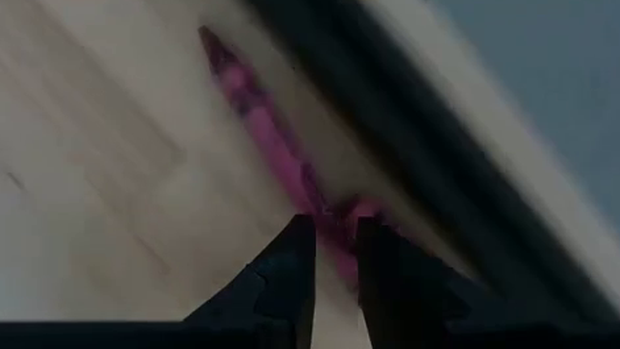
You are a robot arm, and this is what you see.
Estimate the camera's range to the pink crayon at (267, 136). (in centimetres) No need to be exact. About 12 cm
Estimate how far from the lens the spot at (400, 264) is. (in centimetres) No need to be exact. About 8 cm
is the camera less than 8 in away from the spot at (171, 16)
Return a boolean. True
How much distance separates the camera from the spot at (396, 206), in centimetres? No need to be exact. About 13 cm
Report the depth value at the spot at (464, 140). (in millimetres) About 115 mm
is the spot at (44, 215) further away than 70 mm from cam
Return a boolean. True
